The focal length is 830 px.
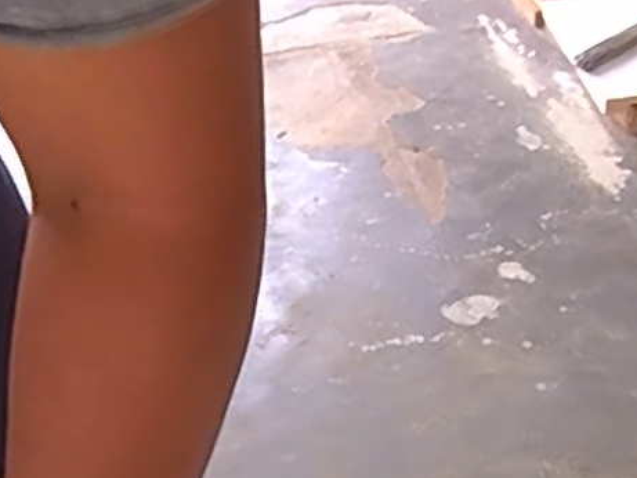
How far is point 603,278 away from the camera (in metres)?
1.36

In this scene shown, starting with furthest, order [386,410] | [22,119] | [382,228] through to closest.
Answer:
[382,228] → [386,410] → [22,119]

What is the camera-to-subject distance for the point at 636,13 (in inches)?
75.04

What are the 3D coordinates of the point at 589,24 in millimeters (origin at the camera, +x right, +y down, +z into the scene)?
(648, -519, 1963)

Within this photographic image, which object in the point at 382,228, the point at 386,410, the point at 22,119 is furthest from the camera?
the point at 382,228

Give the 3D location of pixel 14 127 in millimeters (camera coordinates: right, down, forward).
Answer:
(-88, -32, 286)

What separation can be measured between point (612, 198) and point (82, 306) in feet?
4.68

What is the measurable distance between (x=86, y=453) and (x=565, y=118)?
164.4 centimetres

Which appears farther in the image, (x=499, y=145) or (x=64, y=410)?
(x=499, y=145)

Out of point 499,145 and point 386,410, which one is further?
point 499,145

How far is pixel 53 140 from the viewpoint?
27.6cm

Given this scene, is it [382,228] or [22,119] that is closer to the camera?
[22,119]

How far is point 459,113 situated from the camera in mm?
1853

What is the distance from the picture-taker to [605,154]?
166.2cm

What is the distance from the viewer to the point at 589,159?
165.9 centimetres

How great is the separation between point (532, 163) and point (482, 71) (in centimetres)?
39.5

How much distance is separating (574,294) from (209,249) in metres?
1.17

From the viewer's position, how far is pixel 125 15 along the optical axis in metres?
0.24

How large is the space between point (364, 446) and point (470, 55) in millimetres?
1175

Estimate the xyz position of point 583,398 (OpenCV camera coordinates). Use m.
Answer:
(0.393, 0.236, 1.176)

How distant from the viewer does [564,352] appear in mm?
1260

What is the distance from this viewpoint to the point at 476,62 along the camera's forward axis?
2018mm

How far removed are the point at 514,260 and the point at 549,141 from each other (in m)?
0.40
